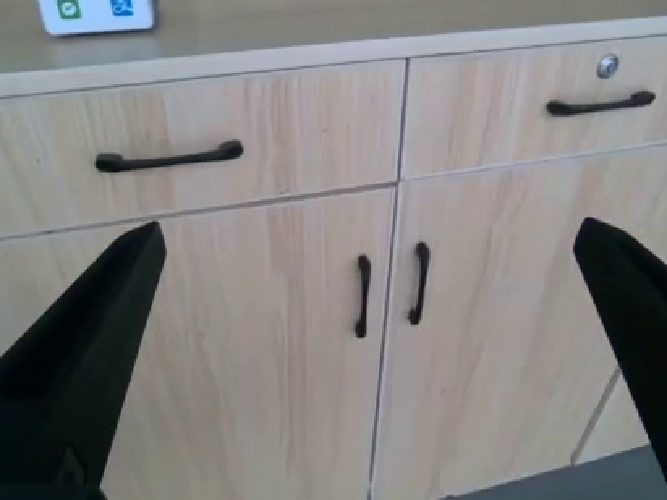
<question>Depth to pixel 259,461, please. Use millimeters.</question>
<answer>873 mm</answer>
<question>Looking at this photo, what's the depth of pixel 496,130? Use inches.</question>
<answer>23.2 in</answer>
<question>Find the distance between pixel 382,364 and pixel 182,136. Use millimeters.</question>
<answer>478 mm</answer>
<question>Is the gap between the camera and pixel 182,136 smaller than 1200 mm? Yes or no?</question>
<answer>Yes</answer>
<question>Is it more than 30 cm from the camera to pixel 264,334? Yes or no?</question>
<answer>Yes</answer>
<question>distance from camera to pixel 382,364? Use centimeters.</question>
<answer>80.7 cm</answer>
